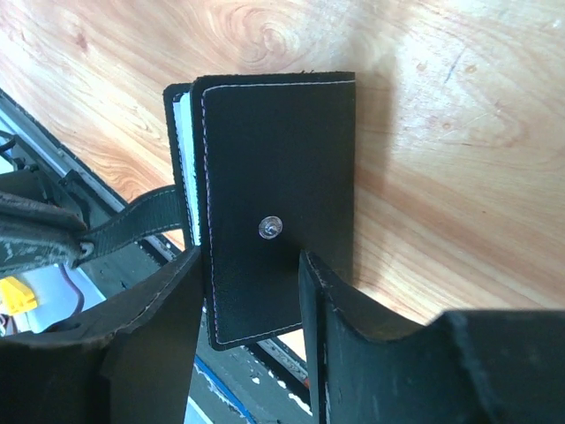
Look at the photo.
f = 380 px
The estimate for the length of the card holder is 10 cm.
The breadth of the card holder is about 7 cm.
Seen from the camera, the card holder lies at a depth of 13 cm.
